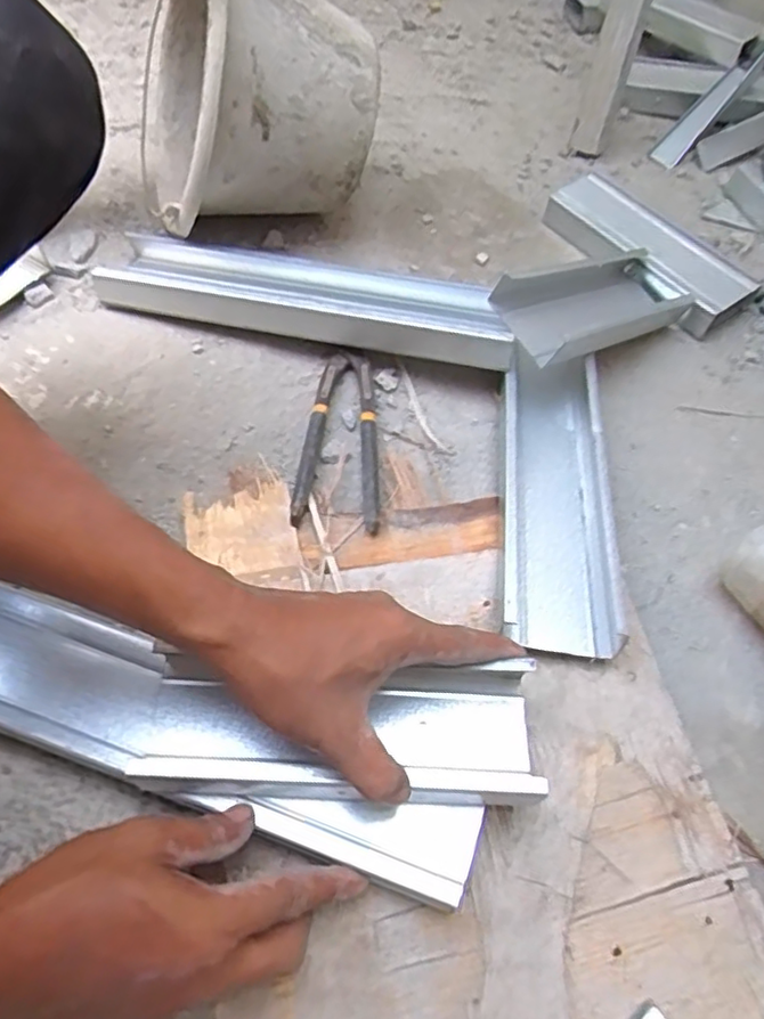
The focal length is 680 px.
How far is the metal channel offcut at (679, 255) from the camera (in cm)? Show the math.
Edge pixels: (557, 190), (730, 313)
Real span ≈ 21.9 cm
Span in the image = √((730 − 557)² + (313 − 190)²) = 212 px
Depth = focal length × real span ÷ span in the image = 680 × 21.9 ÷ 212 = 70.2 cm
